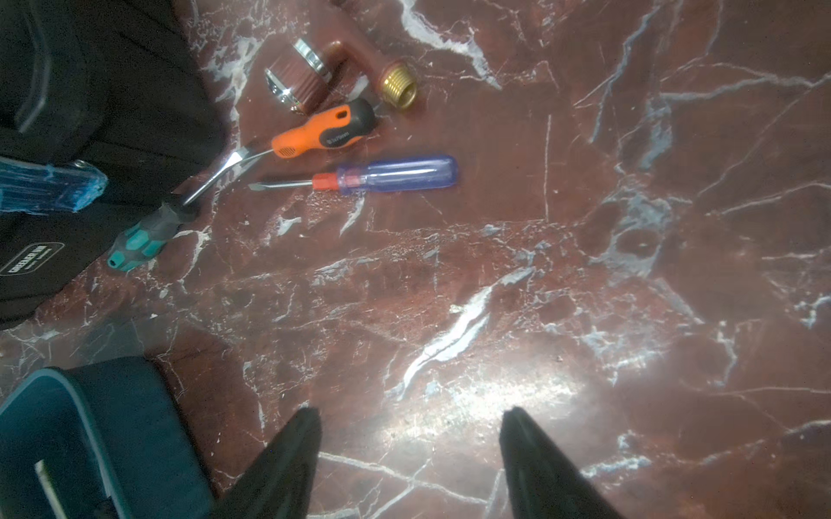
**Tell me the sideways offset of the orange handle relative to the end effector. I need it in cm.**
Left by 5.1 cm.

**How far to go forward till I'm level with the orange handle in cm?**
14.9 cm.

